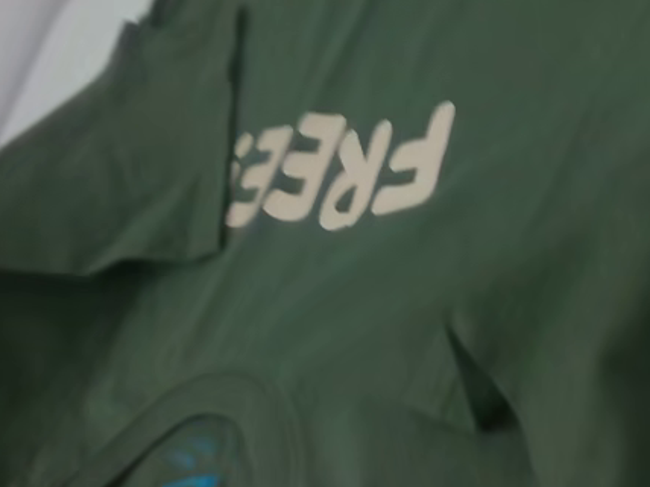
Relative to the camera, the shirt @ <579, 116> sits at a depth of 12 inches.
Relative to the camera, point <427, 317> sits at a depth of 12 inches.
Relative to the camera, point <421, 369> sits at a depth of 12 inches.
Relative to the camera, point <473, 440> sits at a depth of 11 inches.
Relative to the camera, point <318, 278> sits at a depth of 15 inches.
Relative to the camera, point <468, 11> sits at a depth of 15 inches.
